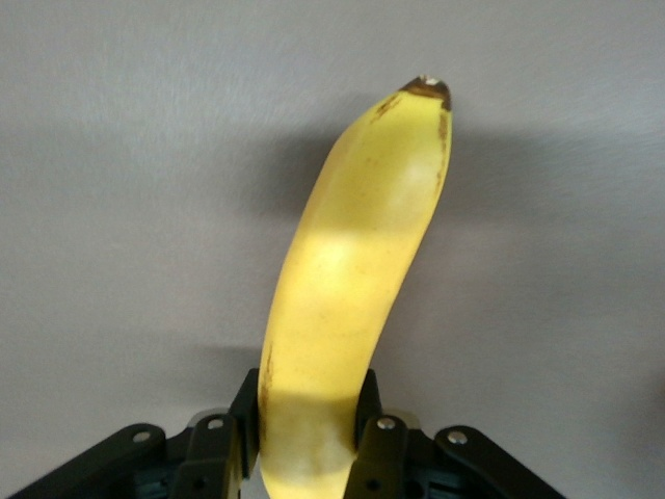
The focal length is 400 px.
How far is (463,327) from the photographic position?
0.16m

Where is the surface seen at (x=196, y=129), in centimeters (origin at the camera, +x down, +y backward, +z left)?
(-4.5, -14.6, 5.0)

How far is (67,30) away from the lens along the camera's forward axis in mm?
138

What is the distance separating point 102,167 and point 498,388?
0.594 ft

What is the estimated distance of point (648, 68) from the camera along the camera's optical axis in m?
0.13

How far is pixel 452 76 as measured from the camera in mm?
138

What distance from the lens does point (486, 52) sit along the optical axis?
0.14 meters

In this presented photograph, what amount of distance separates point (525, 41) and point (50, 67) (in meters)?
0.17

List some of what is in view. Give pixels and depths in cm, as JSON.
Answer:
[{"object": "banana", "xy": [353, 260], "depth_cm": 11.5}]

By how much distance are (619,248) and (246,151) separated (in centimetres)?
14.4

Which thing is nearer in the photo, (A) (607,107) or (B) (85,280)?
(A) (607,107)

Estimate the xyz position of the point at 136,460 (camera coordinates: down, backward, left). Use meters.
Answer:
(0.052, -0.101, 0.051)

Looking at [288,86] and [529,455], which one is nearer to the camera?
[288,86]

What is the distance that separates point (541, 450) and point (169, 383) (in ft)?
0.55

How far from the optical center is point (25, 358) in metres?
0.17

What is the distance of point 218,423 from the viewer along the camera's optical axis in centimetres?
11.7

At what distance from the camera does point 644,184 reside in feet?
0.47

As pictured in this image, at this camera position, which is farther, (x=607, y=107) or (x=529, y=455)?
(x=529, y=455)
